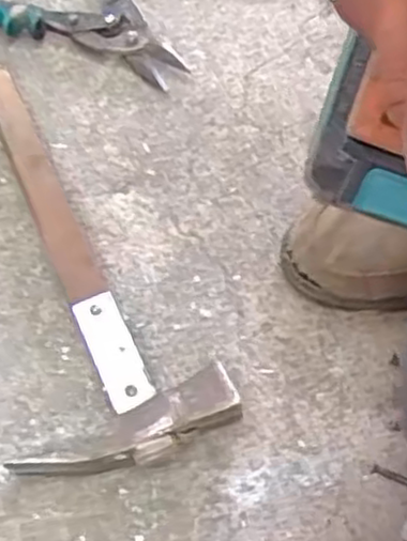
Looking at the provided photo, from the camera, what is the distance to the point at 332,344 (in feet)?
1.63

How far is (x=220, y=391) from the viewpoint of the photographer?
453 mm

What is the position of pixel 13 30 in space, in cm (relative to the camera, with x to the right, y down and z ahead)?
(-15.5, -19.6, 62.0)

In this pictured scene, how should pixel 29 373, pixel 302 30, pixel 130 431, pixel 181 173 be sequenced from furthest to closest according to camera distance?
pixel 302 30
pixel 181 173
pixel 29 373
pixel 130 431

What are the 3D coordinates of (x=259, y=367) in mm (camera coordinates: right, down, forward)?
(36, 62, 490)

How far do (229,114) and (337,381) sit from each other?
8.95 inches

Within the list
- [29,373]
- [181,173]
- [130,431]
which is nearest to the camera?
[130,431]

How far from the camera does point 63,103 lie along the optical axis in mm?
603

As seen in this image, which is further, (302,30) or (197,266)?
(302,30)

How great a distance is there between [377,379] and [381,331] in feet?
0.11

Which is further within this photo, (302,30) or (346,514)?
(302,30)

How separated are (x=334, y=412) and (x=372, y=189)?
0.694 ft

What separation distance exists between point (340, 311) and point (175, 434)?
141mm

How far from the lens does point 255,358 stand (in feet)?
1.62

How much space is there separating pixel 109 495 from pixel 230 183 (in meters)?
0.23

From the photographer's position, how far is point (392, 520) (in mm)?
440

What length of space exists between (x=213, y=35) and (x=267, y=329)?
26.6cm

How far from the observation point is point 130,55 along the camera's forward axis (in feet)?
1.99

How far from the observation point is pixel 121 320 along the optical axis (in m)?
0.48

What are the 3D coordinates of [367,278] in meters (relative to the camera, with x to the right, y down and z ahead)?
(0.103, 0.005, 0.479)

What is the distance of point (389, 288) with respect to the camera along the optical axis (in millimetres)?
482

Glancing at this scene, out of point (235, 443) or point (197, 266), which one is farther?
point (197, 266)

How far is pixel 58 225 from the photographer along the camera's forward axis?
1.746 ft
